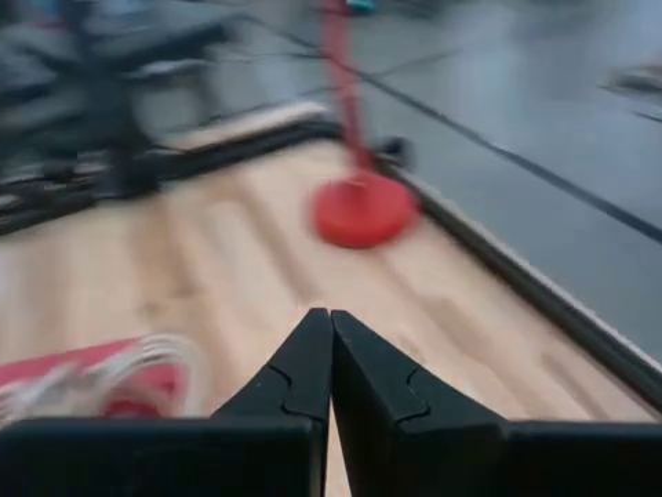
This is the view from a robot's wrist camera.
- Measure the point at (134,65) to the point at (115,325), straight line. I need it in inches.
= 27.9
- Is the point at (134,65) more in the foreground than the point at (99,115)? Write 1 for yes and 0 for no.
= 0
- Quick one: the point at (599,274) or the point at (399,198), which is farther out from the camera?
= point at (599,274)
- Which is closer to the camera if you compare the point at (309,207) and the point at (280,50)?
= point at (309,207)
